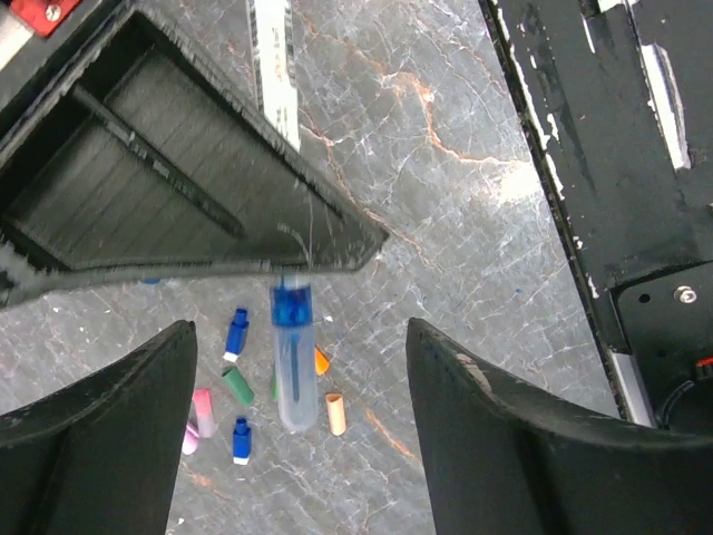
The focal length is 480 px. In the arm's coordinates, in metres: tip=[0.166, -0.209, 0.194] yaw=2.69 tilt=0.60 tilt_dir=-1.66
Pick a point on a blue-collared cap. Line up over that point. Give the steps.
Blue-collared cap: at (294, 385)
Where the gripper would land: (299, 329)
Error right in the picture ≈ 0.001 m
Error up in the picture ≈ -0.013 m
Picture right, in the arm's axes = (cos(yaw), sin(yaw)) = (cos(2.69), sin(2.69)) = (-0.900, 0.436)
Picture up, in the arm's axes = (-sin(yaw), cos(yaw)) = (-0.436, -0.900)
Move = error right × picture right + error up × picture up = 0.001 × (-0.900, 0.436) + (-0.013) × (-0.436, -0.900) = (0.005, 0.012) m
Target = tip + move = (0.166, -0.209) + (0.005, 0.012) = (0.171, -0.197) m
Length of the move = √(0.005² + 0.012²) = 0.013 m
Already lined up (within 0.02 m)? 0.013 < 0.02, so yes
